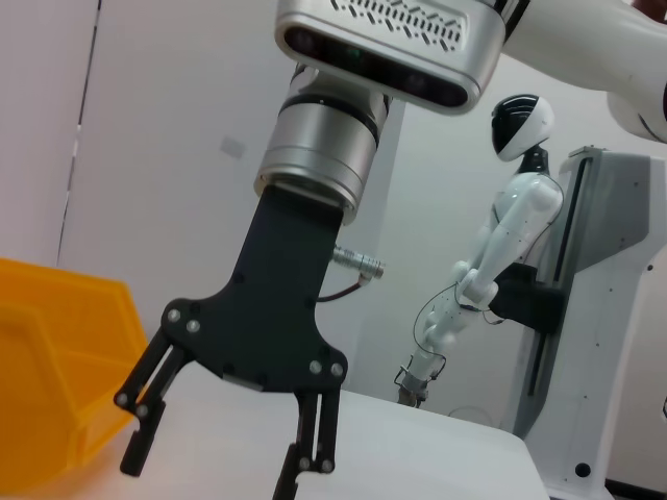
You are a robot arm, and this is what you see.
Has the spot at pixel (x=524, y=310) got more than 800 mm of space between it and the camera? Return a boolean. true
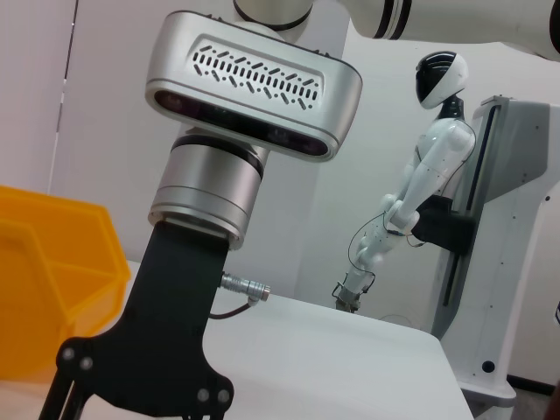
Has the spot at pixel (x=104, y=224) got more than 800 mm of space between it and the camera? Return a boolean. false
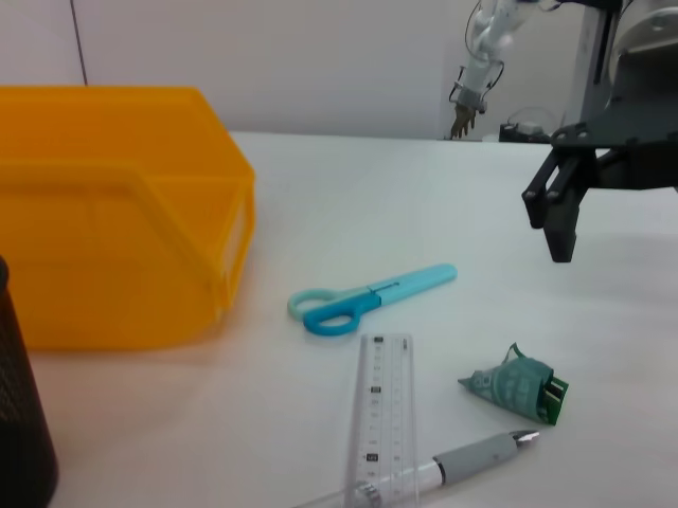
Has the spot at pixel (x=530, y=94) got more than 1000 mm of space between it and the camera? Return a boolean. true
